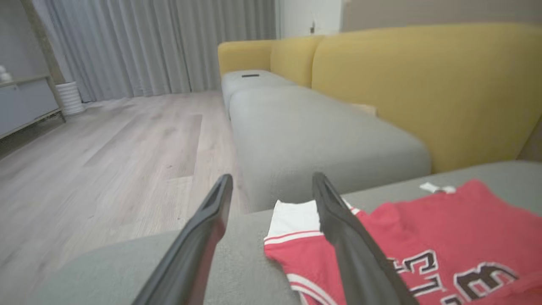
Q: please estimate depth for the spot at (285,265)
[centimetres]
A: Roughly 24.1 cm.
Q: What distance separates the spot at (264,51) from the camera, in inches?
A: Roughly 99.0 in.
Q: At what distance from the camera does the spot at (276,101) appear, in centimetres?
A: Roughly 103.0 cm.
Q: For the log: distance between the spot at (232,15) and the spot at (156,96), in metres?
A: Roughly 1.698 m.
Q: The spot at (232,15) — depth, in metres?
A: Roughly 3.049 m.
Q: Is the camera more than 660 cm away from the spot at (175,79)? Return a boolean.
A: False
